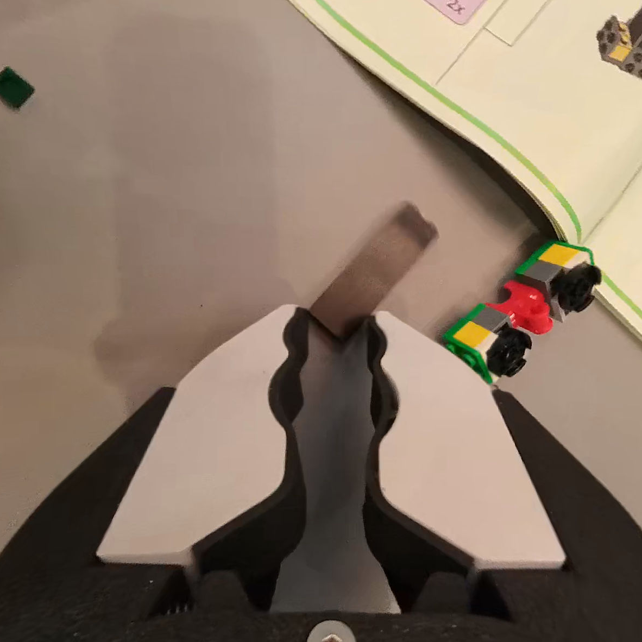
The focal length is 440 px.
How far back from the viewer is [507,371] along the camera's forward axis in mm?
136

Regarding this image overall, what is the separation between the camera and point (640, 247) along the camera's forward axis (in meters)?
0.160

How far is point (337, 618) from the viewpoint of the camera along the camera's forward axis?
5.0cm

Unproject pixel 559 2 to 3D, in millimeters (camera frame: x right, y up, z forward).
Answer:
(79, 103, 147)

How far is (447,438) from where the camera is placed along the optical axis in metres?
0.080

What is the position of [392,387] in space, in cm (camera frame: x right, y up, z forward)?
(1.6, -1.5, 9.3)

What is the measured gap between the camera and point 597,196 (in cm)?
14.9

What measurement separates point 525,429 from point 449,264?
83 millimetres

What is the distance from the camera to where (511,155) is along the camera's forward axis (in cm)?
14.0

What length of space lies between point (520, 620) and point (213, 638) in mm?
38

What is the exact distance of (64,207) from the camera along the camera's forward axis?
13.8 cm

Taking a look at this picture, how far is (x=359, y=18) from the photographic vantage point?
149 millimetres

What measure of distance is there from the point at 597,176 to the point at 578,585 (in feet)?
0.447

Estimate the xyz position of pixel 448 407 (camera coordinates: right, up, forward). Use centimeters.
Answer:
(2.6, -1.8, 8.7)

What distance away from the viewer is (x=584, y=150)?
5.66 inches
